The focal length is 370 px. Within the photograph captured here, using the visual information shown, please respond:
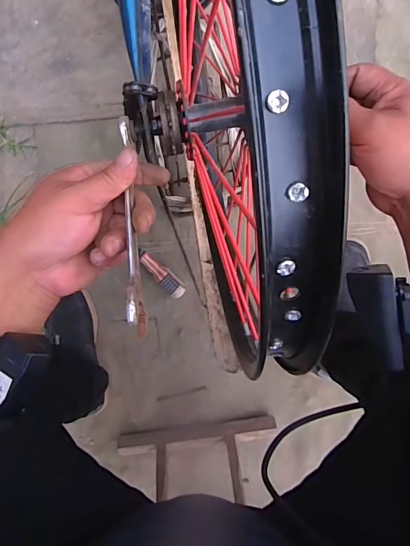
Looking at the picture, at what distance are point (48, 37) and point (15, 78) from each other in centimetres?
11.0

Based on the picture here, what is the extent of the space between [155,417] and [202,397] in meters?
0.11

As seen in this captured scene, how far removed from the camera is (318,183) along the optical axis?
137mm

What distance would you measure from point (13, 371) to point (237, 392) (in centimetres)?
60.0

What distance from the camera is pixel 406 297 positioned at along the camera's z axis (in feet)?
0.89

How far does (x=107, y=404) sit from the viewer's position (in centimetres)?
77.6

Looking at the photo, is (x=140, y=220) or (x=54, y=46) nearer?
(x=140, y=220)

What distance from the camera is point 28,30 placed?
0.65m

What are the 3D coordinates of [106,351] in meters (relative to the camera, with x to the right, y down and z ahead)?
(-0.212, 0.153, 0.763)

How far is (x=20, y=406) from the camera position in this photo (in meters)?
0.24

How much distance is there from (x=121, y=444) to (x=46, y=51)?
0.82 metres

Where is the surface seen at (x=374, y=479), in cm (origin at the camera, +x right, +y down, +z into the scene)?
(15.5, 19.1, 41.0)

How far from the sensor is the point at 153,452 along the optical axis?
77.9 centimetres

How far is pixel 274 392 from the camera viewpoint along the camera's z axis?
30.89 inches

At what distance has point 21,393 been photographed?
9.28 inches

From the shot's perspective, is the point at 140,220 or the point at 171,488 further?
the point at 171,488

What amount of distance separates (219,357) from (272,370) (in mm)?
251

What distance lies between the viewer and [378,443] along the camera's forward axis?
411mm

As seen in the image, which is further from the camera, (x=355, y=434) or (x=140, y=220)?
(x=355, y=434)

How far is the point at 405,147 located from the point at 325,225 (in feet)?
0.51

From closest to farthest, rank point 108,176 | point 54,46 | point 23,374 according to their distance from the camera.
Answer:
point 23,374 < point 108,176 < point 54,46

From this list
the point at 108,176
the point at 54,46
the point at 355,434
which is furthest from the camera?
the point at 54,46

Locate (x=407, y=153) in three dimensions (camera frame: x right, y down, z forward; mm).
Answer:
(134, -84, 257)
